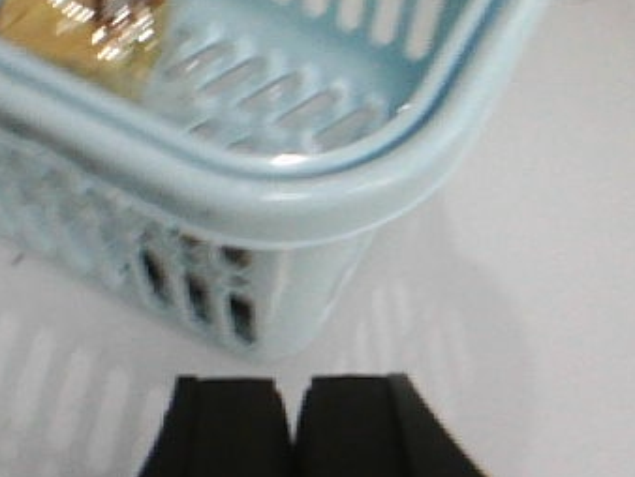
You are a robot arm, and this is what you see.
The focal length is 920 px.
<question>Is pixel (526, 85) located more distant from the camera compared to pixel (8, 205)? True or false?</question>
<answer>True</answer>
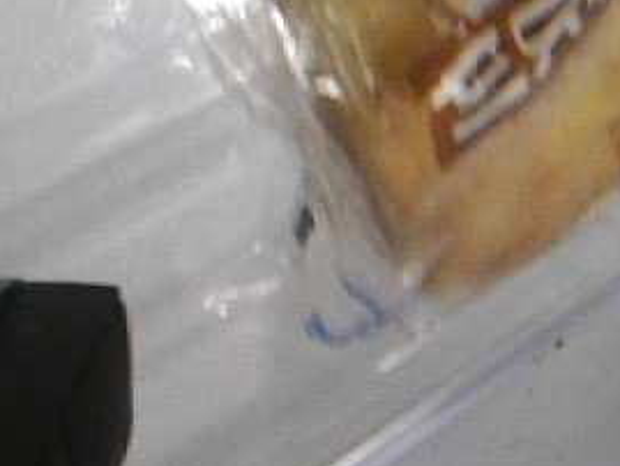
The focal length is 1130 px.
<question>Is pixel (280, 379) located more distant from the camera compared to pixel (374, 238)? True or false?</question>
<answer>True</answer>
